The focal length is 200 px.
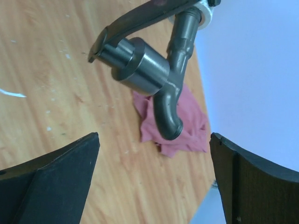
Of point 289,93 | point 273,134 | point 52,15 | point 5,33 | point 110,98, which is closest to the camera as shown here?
point 5,33

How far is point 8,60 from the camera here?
28.5cm

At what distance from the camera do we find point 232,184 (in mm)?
100

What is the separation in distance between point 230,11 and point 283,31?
17.0 cm

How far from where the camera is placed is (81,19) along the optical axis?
370mm

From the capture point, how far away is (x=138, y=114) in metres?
0.478

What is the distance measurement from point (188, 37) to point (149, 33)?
1.297 feet

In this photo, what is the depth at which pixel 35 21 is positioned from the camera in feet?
1.020

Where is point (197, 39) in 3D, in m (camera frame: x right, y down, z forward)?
(0.172, -0.264, 0.714)

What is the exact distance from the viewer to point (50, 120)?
0.326m

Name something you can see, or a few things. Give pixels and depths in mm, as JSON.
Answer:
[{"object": "dark grey tap", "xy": [159, 77], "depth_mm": 123}]

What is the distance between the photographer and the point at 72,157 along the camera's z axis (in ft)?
0.352

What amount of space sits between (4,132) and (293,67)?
70.7 cm

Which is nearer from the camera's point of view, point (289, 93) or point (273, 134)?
point (289, 93)

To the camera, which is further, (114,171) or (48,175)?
(114,171)

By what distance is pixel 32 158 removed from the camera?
0.305 metres

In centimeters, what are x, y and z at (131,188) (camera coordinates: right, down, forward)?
(-4.1, 17.2, 45.6)

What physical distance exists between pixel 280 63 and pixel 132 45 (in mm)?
637
